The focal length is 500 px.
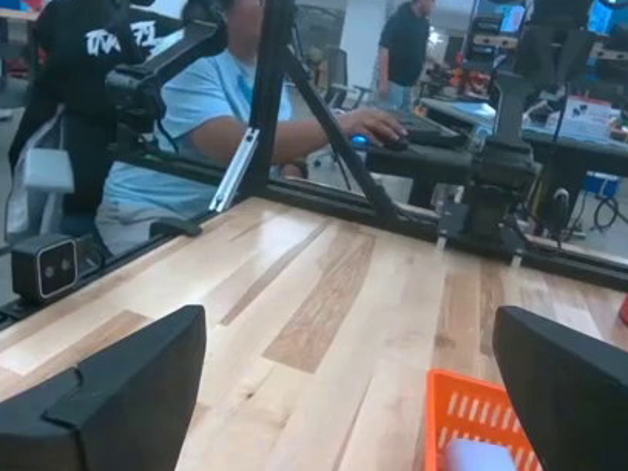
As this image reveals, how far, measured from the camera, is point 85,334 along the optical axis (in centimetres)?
39.2

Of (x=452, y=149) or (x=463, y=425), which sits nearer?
(x=463, y=425)

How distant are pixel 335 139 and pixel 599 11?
14.11 inches

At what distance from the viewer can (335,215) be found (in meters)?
0.785

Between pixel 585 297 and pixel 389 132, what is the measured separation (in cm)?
55.2

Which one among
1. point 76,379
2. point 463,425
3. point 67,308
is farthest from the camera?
point 67,308

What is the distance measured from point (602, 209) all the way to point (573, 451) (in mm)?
5060

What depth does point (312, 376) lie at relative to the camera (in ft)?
1.298

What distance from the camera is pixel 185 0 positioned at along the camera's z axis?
96.2cm

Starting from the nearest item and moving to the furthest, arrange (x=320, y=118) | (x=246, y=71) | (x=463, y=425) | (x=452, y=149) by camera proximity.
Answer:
(x=463, y=425) < (x=320, y=118) < (x=246, y=71) < (x=452, y=149)

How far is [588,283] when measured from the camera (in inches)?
27.59

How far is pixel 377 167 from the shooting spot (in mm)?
1070

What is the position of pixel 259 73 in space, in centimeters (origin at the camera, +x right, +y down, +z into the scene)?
(-8.1, -24.0, 74.3)

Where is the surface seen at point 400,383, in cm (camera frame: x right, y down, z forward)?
(7.0, 12.0, 40.7)

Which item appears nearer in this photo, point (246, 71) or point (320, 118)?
point (320, 118)

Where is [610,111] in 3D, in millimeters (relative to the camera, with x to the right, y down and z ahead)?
(702, -293, 1196)

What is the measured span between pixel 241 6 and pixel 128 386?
101.4cm

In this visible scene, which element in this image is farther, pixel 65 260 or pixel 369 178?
pixel 369 178

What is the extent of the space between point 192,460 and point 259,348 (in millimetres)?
132

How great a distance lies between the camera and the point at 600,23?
55.0 cm

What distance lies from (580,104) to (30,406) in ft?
4.479

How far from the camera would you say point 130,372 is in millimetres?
72

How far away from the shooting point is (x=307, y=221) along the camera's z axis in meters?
0.742
